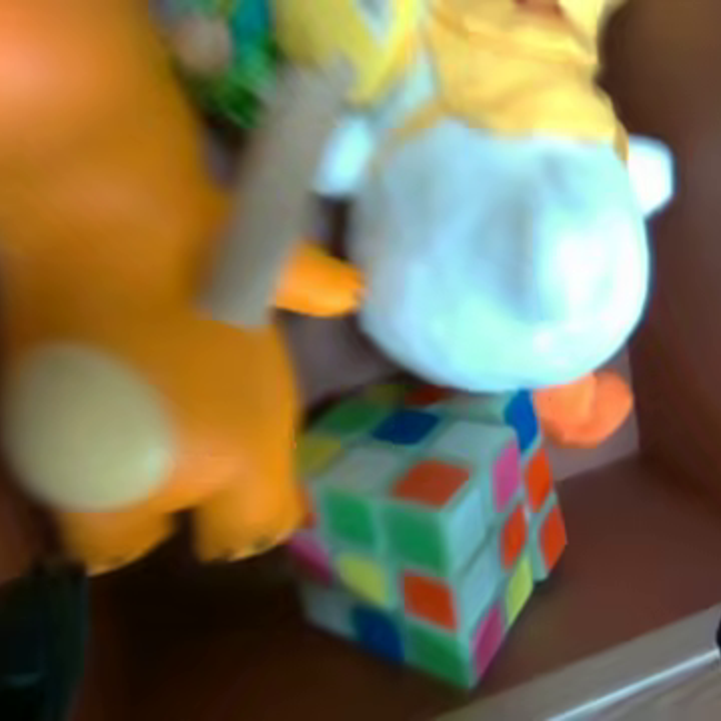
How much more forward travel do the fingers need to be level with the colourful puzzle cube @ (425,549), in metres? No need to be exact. About 0.05 m
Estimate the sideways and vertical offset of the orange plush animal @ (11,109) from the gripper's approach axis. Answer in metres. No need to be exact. Left: 0.07 m, up: 0.06 m
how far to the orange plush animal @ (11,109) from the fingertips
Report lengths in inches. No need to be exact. About 4 in
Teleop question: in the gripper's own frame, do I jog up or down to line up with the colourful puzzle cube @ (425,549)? Down
